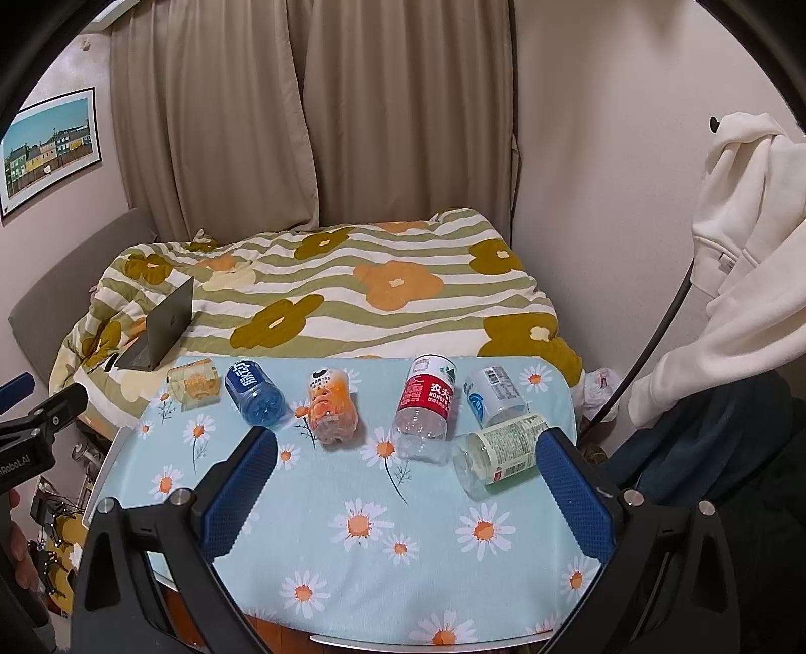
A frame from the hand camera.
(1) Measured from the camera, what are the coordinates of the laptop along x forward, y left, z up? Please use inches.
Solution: (29.2, 29.7, 1.9)
